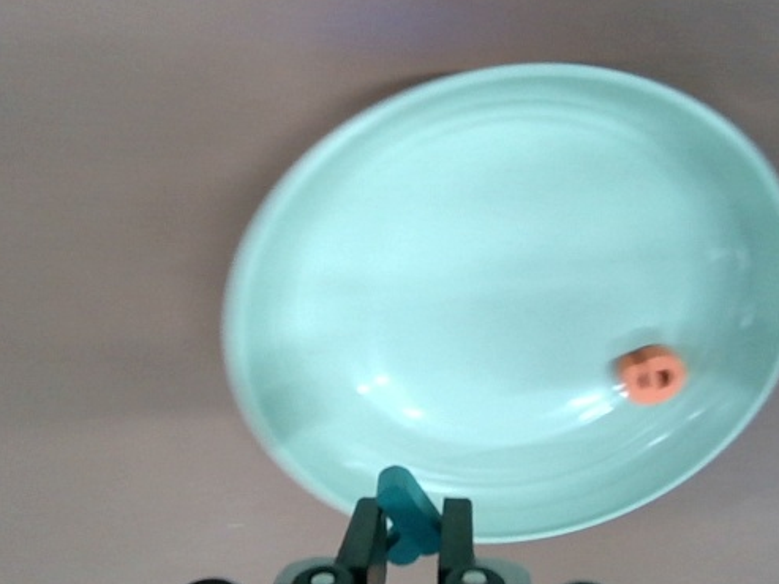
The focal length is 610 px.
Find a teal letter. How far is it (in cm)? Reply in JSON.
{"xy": [408, 510], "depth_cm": 15.1}
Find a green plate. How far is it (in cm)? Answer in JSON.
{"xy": [422, 248], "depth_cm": 21.2}
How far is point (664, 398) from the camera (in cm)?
24.8
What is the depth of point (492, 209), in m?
0.21
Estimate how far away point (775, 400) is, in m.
0.27
